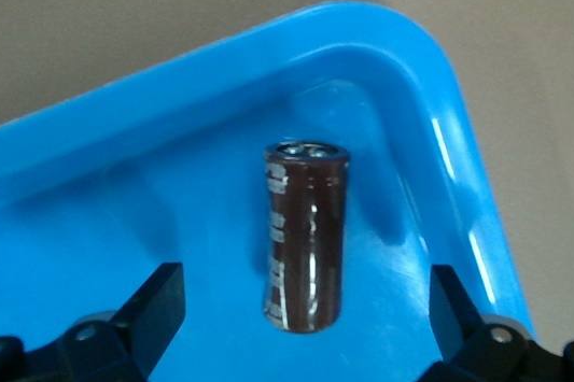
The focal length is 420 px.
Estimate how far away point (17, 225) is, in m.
0.153
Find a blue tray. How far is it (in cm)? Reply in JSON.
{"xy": [137, 174], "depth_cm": 15.3}
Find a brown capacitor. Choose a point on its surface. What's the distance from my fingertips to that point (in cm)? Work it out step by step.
Where the fingertips would meet: at (306, 288), depth ≈ 16.4 cm
Brown capacitor: at (306, 171), depth ≈ 13.1 cm
Forward = object depth - fingertip depth = 13.1 - 16.4 = -3.3 cm
Right of the fingertips ≈ 0.2 cm
Down from the fingertips ≈ -4.9 cm
Distance = √(forward² + right² + down²) = √((-3.3)² + 0.2² + (-4.9)²) = 5.9 cm
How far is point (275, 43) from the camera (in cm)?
11.8
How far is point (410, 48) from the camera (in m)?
0.122
